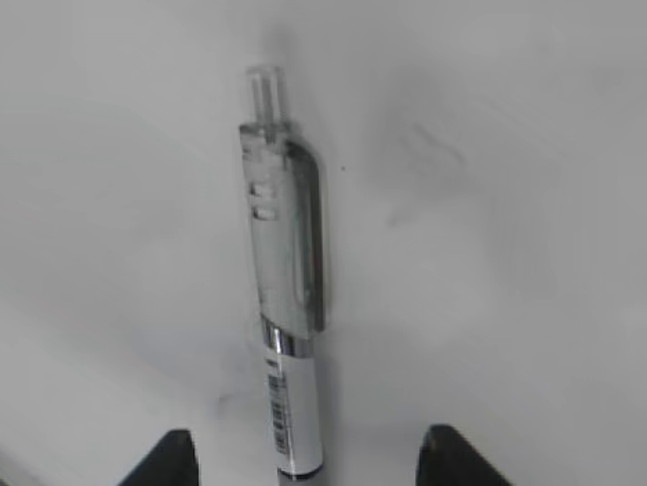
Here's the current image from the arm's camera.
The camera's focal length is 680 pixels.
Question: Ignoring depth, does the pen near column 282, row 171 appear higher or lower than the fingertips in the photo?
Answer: higher

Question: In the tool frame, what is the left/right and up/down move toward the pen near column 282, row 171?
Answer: left: 0.3 cm and up: 4.1 cm

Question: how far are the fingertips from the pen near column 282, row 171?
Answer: 5.6 cm

